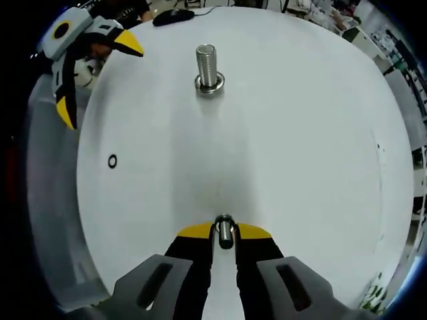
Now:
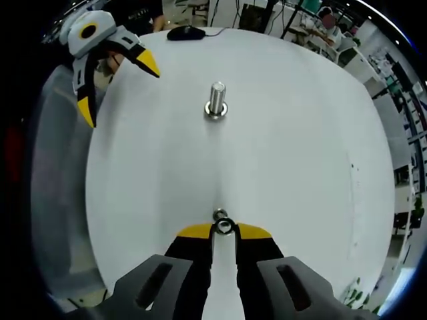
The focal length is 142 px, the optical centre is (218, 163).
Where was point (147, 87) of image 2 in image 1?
[134, 74]
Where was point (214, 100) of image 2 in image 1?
[204, 69]
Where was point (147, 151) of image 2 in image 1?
[133, 143]
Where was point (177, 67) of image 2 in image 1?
[165, 49]
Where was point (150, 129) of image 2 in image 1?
[136, 117]
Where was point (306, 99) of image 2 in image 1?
[319, 69]
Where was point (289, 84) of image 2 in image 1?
[296, 53]
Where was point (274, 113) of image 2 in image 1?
[284, 83]
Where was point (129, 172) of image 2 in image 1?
[116, 170]
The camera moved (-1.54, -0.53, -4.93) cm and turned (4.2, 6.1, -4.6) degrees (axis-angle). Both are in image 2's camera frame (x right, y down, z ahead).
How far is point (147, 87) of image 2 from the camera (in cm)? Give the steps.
Match in image 1: (134, 74)
Lens distortion: too large to triangulate
Depth ≈ 22.6 cm
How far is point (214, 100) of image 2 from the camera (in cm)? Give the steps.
Match in image 1: (204, 69)
Lens distortion: too large to triangulate
Depth ≈ 17.7 cm
